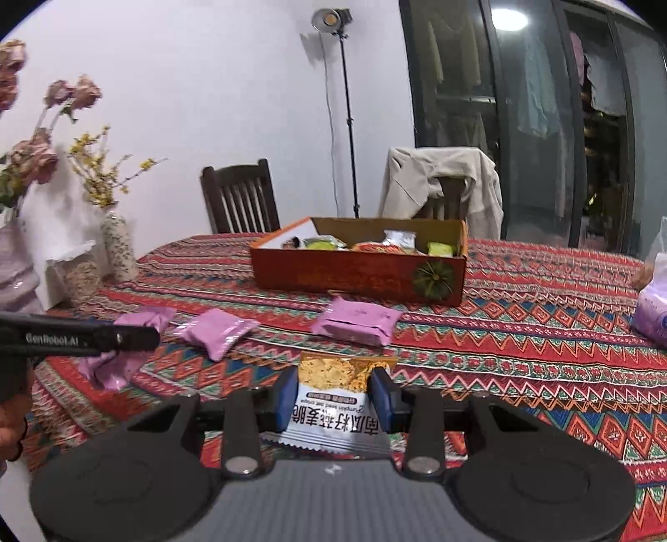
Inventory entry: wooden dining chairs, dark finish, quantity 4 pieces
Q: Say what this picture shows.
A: It shows a black gripper with a snack packet between its jaws at a cloth-covered table in a white-walled room.
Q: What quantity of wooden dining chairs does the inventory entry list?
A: The entry lists 4 pieces.
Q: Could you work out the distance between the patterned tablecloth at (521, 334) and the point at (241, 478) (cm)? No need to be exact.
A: 35
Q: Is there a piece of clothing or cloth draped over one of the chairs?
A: Yes, a light-coloured garment or cloth is draped over a chair.
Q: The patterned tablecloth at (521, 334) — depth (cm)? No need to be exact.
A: 31
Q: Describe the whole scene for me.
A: A black gripper holds a snack packet in front of a table covered with a colourful patterned cloth. Several purple packets and an open box of wrapped items sit on the table, with vases of flowers to the left. Behind it are dark wooden chairs, a lamp on a tall stand and a wardrobe with dark-framed glass doors.
